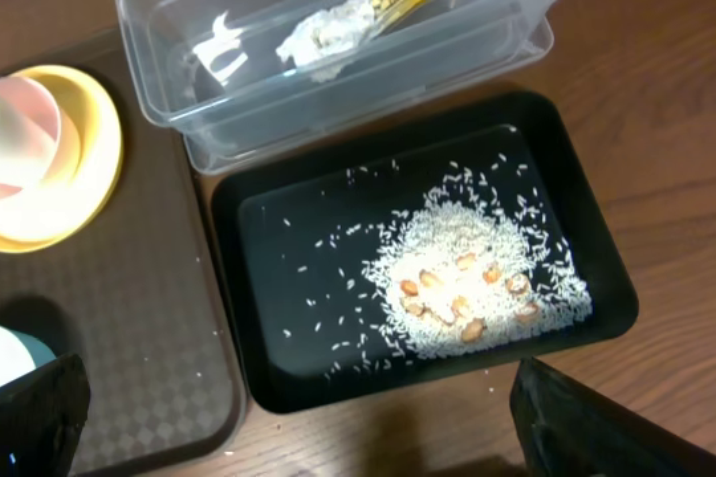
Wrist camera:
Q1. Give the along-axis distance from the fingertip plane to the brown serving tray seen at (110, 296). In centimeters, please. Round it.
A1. 25 centimeters.

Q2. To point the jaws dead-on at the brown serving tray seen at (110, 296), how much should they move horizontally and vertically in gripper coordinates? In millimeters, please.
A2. 164 millimeters to the left and 134 millimeters down.

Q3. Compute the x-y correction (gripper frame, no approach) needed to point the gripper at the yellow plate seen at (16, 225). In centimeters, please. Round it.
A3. 26 centimeters to the left and 8 centimeters down.

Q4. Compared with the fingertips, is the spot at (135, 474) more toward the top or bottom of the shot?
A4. Bottom.

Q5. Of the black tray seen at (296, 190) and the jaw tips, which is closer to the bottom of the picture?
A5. The jaw tips.

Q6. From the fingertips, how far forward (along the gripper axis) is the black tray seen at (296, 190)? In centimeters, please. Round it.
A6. 28 centimeters.

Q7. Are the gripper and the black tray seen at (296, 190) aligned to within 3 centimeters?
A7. No.

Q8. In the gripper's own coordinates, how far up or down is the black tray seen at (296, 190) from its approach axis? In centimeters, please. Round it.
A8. 5 centimeters down.

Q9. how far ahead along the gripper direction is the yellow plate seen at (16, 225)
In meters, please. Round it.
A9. 0.29 meters.

